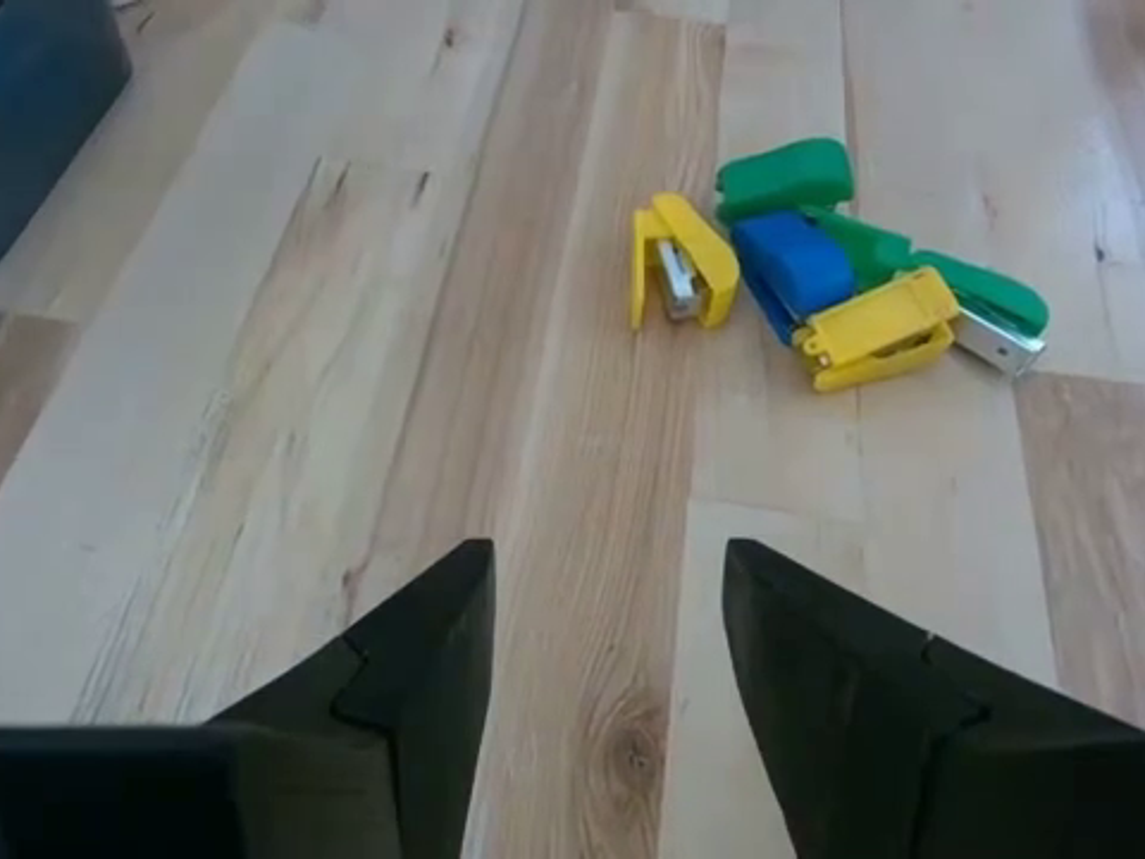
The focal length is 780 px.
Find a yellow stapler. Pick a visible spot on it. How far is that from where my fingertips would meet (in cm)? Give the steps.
Where the fingertips would meet: at (615, 572), depth ≈ 11.0 cm
Yellow stapler: at (678, 246), depth ≈ 21.8 cm
Forward = object depth - fingertip depth = 21.8 - 11.0 = 10.8 cm
Right of the fingertips ≈ 2.8 cm
Down from the fingertips ≈ -7.3 cm
Straight-line distance = √(forward² + right² + down²) = √(10.8² + 2.8² + (-7.3)²) = 13.3 cm
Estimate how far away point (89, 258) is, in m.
0.233
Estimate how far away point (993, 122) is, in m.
0.267
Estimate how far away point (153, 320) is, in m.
0.222
